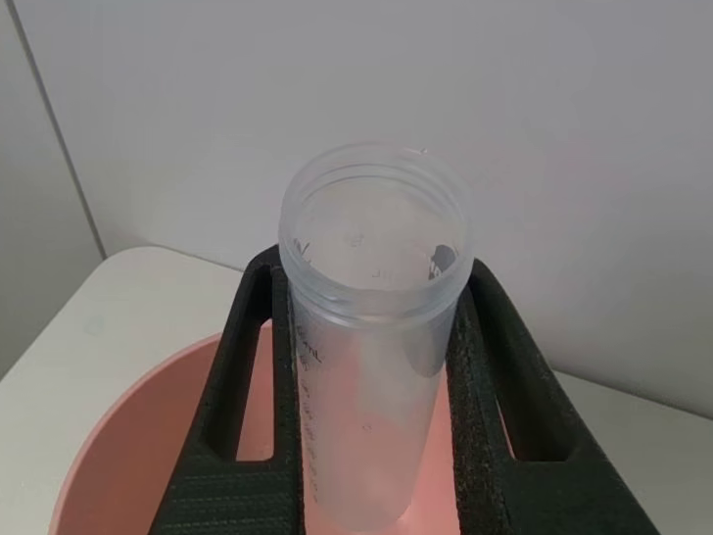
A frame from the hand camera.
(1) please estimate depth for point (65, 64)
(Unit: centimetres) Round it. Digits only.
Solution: 28
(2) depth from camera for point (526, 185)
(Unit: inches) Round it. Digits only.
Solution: 10
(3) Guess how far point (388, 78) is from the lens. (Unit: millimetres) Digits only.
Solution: 236
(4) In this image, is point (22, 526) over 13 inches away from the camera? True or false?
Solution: False
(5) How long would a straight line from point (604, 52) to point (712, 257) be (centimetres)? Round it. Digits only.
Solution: 9
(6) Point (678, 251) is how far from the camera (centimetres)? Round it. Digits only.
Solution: 25
